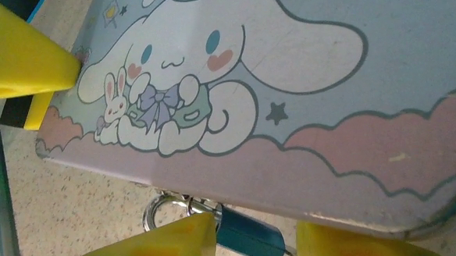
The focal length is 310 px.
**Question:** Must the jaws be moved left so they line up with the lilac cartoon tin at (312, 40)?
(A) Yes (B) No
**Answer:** B

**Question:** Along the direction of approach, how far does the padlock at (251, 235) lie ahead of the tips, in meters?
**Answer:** 0.009 meters

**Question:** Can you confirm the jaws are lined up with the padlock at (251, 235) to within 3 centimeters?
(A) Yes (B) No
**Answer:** A

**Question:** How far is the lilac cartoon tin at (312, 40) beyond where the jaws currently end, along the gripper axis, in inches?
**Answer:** 0.2 inches

